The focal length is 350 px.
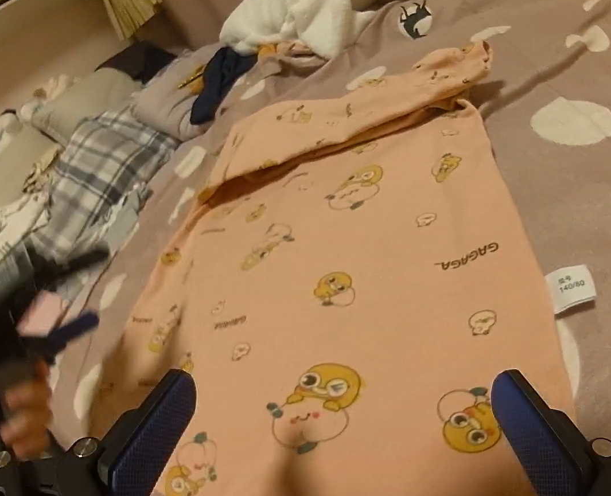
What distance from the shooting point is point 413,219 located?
0.632 ft

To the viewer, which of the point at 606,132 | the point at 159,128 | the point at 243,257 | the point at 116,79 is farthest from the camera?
the point at 116,79

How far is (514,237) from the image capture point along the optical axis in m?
0.138

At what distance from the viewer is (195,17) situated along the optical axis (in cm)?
130.7

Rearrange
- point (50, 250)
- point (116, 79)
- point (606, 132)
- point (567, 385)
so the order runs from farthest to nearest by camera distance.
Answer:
point (116, 79), point (50, 250), point (606, 132), point (567, 385)

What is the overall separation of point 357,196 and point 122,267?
0.401m

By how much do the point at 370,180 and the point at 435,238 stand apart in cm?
8.1

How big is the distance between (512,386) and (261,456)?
109 millimetres

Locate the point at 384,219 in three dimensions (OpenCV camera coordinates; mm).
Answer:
(47, -17, 206)

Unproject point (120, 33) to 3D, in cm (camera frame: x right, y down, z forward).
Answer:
(-91.9, -103.3, 129.7)

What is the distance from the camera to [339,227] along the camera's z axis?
0.224 m

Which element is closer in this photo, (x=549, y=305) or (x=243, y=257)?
(x=549, y=305)

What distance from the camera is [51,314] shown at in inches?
20.67

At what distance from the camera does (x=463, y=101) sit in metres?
0.231

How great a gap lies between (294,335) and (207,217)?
0.236 metres

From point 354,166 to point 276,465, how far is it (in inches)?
8.47

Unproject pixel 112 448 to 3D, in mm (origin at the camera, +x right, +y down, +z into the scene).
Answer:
(-48, 46, 65)

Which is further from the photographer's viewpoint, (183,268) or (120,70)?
(120,70)

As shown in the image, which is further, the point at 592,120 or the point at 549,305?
the point at 592,120

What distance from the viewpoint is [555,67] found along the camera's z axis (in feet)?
0.707

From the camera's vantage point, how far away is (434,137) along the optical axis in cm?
23.3

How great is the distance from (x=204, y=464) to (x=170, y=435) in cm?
8.3

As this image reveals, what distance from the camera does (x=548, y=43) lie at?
0.852ft
